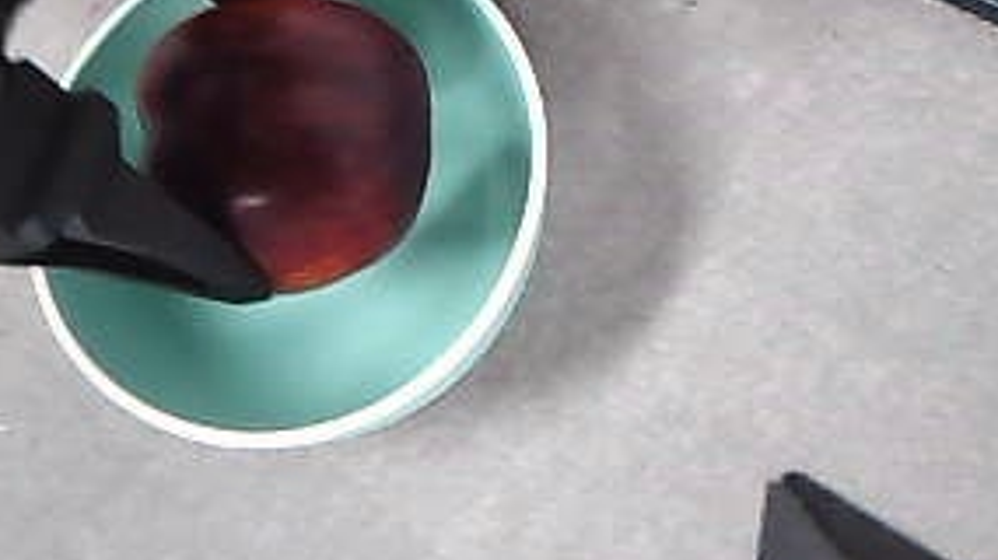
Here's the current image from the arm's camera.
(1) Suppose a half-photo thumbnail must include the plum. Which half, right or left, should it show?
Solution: Left
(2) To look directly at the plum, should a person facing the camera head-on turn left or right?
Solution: Right
